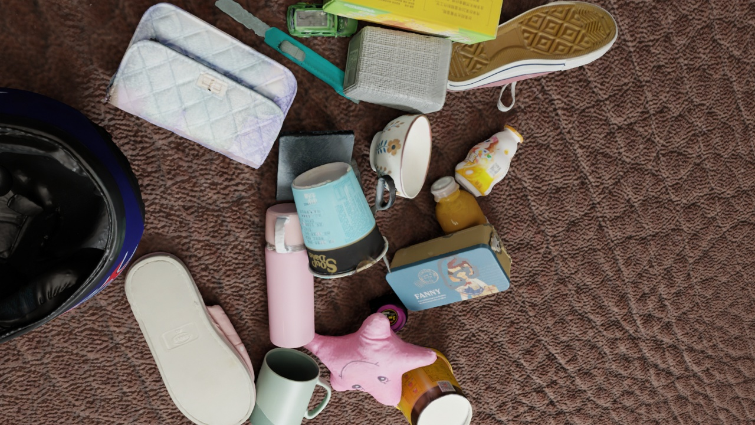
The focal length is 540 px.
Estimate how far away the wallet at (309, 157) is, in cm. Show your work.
Edge pixels: (278, 162), (350, 162)
Real size: about 9.6 cm
Apparent size = 350 - 278 = 72 px
Depth = focal length * real size / apparent size = 540 * 9.6 / 72 = 72.0 cm
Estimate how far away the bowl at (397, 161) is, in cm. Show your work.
Edge pixels: (405, 114), (405, 198)
Real size: about 11.4 cm
Apparent size = 198 - 114 = 84 px
Depth = focal length * real size / apparent size = 540 * 11.4 / 84 = 73.3 cm
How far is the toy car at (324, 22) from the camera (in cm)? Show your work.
Edge pixels: (286, 20), (357, 21)
Real size: about 8.9 cm
Apparent size = sqrt((357 - 286)^2 + (21 - 20)^2) = 71 px
Depth = focal length * real size / apparent size = 540 * 8.9 / 71 = 67.7 cm
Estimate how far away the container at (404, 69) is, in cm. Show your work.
Edge pixels: (346, 61), (448, 78)
Real size: about 13.2 cm
Apparent size = sqrt((448 - 346)^2 + (78 - 61)^2) = 103 px
Depth = focal length * real size / apparent size = 540 * 13.2 / 103 = 69.2 cm
